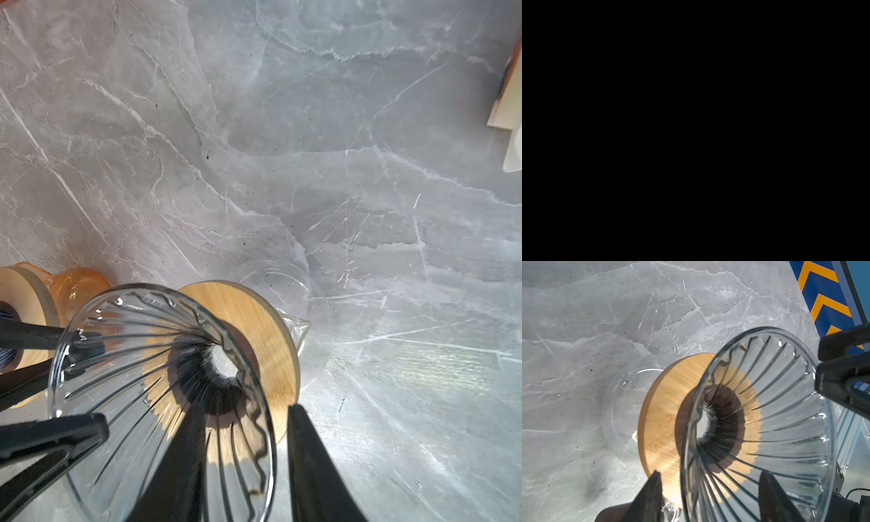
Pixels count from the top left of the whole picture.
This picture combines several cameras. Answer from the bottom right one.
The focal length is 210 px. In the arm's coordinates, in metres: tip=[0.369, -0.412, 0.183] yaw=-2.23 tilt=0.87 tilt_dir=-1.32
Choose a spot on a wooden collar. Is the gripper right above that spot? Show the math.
Wooden collar: at (666, 412)
Going straight down, the gripper lands at: (666, 462)
Gap right in the picture ≈ -0.002 m
Gap up in the picture ≈ 0.029 m
Picture right, in the arm's axes = (cos(yaw), sin(yaw)) = (cos(-2.23), sin(-2.23)) = (-0.612, -0.790)
Picture up, in the arm's axes = (-sin(yaw), cos(yaw)) = (0.790, -0.612)
Move = gap right × picture right + gap up × picture up = -0.002 × (-0.612, -0.790) + 0.029 × (0.790, -0.612) = (0.024, -0.016) m
Goal = tip + move = (0.369, -0.412) + (0.024, -0.016) = (0.393, -0.428) m
Length of the move = √(0.024² + (-0.016)²) = 0.029 m
Lined up (within 0.02 m)? 0.029 ≥ 0.02, so no
